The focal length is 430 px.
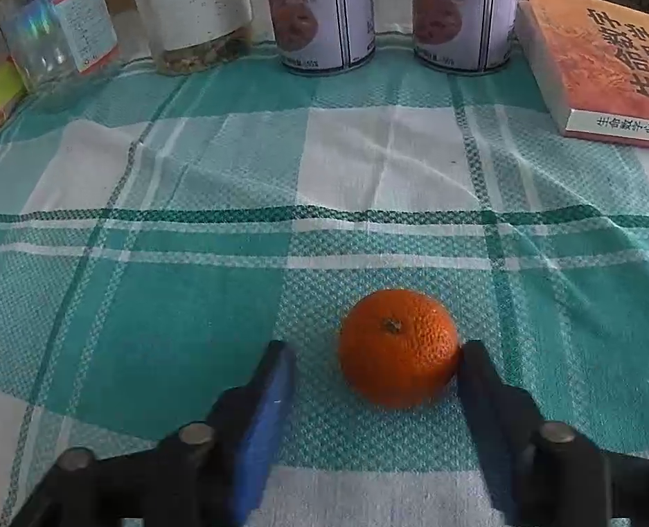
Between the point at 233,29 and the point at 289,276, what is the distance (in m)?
0.195

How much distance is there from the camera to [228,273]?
0.159 meters

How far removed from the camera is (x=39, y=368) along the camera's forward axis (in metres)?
0.143

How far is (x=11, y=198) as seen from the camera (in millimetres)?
215

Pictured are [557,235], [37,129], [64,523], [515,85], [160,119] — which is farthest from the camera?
[37,129]

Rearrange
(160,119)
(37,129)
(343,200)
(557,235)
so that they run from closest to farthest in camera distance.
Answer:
(557,235) < (343,200) < (160,119) < (37,129)

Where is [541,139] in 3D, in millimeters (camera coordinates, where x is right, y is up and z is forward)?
(103, 59, 178)

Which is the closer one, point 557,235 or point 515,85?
point 557,235

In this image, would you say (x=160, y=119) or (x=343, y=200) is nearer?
(x=343, y=200)

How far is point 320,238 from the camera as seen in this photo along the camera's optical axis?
162 millimetres

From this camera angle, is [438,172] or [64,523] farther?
[438,172]

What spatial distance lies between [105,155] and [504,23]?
239 millimetres

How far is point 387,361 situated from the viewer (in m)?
0.108

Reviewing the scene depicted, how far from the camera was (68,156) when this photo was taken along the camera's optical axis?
0.226 metres

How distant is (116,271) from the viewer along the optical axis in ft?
0.547

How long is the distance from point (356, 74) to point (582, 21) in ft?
0.496

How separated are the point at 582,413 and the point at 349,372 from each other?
73 millimetres

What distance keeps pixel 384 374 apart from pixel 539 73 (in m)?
0.193

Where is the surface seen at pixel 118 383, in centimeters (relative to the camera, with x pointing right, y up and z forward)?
(-7.5, -4.3, 13.6)

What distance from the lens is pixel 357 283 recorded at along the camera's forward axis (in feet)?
0.487

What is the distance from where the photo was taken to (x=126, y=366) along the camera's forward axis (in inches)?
5.52

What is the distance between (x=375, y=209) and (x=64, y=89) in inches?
11.04

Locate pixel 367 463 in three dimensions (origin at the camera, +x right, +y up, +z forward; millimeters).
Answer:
(11, -57, 112)
